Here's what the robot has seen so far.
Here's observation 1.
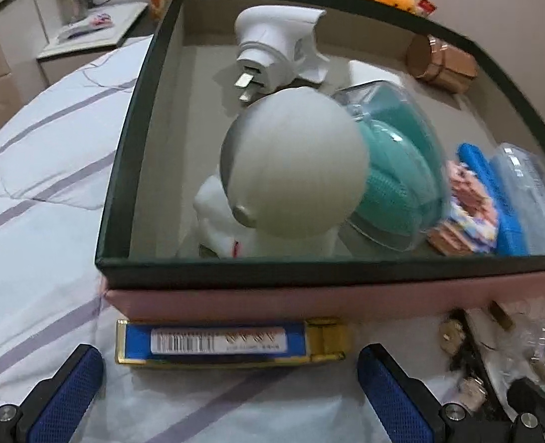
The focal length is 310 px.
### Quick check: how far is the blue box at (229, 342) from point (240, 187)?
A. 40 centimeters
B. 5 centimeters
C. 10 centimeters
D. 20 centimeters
B

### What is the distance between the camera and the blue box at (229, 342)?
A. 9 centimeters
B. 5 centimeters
A

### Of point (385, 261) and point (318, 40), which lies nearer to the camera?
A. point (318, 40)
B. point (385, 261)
B

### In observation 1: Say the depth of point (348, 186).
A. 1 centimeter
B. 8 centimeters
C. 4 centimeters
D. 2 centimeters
B

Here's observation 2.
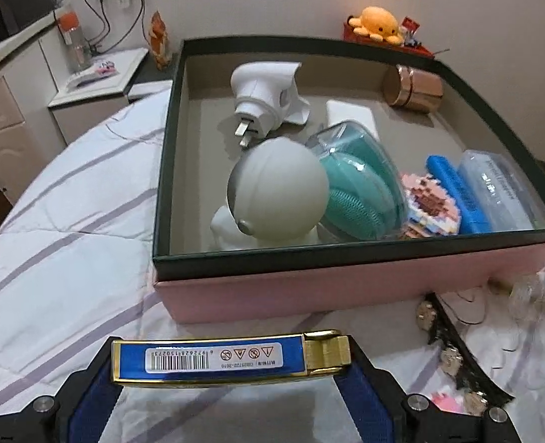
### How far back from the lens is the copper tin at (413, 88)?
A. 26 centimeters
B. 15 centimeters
A

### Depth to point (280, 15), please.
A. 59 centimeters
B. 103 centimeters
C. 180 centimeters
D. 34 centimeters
B

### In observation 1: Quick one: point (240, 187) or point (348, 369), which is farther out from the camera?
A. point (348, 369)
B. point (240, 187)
A

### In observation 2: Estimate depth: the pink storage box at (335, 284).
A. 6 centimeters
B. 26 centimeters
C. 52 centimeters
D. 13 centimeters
D

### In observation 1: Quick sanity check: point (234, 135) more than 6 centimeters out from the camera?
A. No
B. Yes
B

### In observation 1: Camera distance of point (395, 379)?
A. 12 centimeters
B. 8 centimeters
B

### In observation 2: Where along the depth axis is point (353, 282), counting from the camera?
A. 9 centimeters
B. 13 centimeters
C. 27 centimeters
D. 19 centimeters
B

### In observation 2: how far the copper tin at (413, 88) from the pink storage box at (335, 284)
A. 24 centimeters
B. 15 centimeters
A

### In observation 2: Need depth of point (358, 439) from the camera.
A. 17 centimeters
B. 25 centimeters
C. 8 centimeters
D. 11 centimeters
D

